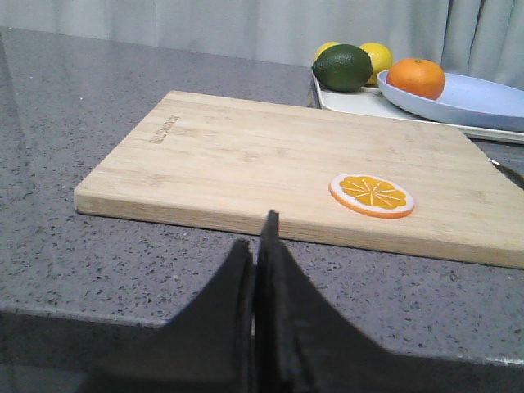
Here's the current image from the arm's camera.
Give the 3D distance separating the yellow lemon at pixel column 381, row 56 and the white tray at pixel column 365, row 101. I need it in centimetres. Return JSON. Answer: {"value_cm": 10.7}
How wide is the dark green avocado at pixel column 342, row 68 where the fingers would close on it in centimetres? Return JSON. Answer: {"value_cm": 7.7}
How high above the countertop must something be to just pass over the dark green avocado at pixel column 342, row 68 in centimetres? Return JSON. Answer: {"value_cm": 6.1}
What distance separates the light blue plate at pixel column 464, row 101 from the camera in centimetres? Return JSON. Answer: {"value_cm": 62.2}
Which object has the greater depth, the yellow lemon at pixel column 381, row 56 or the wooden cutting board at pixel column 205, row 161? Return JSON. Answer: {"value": "yellow lemon"}
